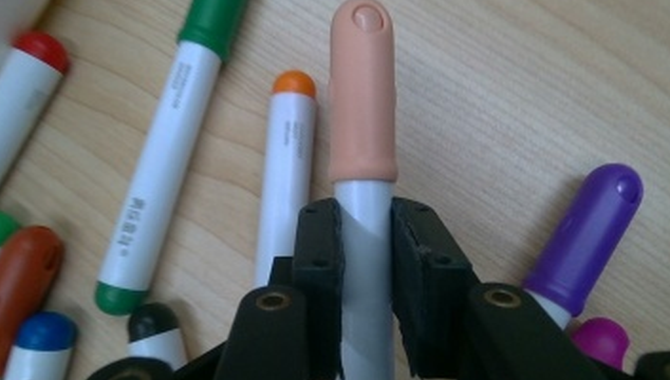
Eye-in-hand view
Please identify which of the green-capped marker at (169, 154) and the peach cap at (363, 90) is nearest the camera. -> the peach cap
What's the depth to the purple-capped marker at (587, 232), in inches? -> 4.6 inches
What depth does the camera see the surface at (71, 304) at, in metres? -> 0.136 metres
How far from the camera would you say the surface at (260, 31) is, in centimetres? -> 14.9 centimetres
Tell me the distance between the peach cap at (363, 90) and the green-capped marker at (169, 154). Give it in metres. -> 0.069 metres
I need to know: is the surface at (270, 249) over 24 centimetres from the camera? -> no
